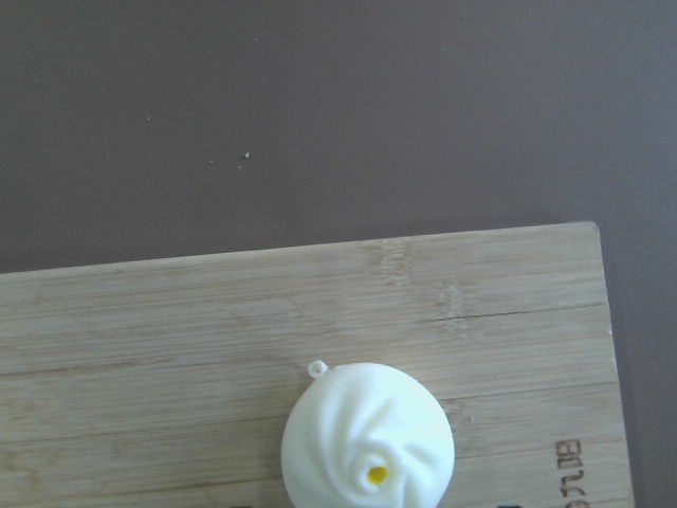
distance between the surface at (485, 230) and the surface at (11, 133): 20.6 cm.
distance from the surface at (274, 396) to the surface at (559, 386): 11.1 cm.
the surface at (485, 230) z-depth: 21.3 cm.
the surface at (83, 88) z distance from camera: 21.0 cm.
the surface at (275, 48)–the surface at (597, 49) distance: 14.4 cm.
